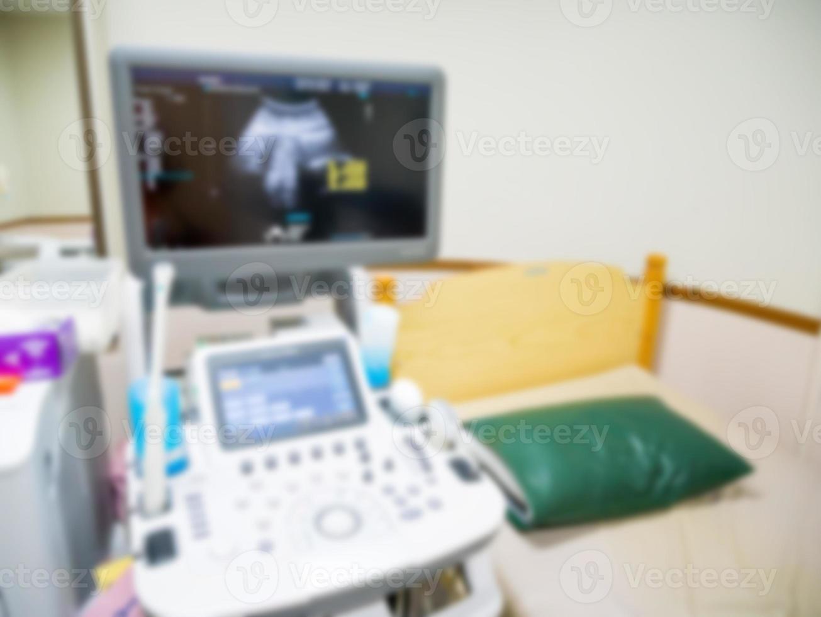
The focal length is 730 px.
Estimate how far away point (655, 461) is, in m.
1.295
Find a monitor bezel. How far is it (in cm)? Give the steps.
Pixel: (263, 252)
Edge pixels: (117, 151), (440, 198)
Apparent size = √((440 - 117)² + (198 - 151)²) = 326 px
Physical size ≈ 51.5 cm
Distance from the camera = focal length · physical size / apparent size = 730 · 51.5 / 326 = 115.3 cm
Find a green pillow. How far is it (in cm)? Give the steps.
Pixel: (601, 458)
Edge pixels: (485, 461), (742, 458)
Apparent size = √((742 - 485)² + (461 - 458)²) = 257 px
Physical size ≈ 45.2 cm
Distance from the camera = focal length · physical size / apparent size = 730 · 45.2 / 257 = 128.4 cm
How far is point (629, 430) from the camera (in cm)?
135.1
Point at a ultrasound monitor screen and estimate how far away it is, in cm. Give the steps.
Pixel: (274, 159)
Edge pixels: (129, 150), (427, 174)
Apparent size = √((427 - 129)² + (174 - 150)²) = 299 px
Physical size ≈ 47.5 cm
Distance from the camera = focal length · physical size / apparent size = 730 · 47.5 / 299 = 116.0 cm
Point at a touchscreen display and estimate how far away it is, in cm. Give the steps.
Pixel: (284, 393)
Edge pixels: (217, 403), (355, 383)
Apparent size = √((355 - 217)² + (403 - 383)²) = 139 px
Physical size ≈ 21.1 cm
Distance from the camera = focal length · physical size / apparent size = 730 · 21.1 / 139 = 110.8 cm
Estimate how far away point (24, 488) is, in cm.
98.1
